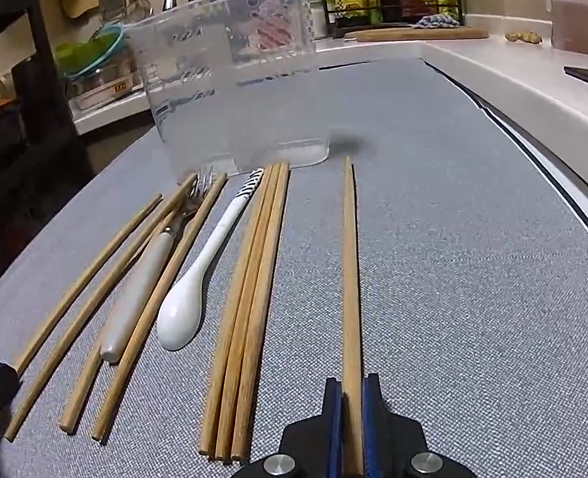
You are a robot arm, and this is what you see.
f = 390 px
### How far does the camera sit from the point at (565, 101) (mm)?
I'd estimate 204 mm.

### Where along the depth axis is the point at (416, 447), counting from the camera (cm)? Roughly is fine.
The point at (416, 447) sits about 8 cm away.

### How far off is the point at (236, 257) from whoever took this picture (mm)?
The point at (236, 257) sits about 214 mm away.

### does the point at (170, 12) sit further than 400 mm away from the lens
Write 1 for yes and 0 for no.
0

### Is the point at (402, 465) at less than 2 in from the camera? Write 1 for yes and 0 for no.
0

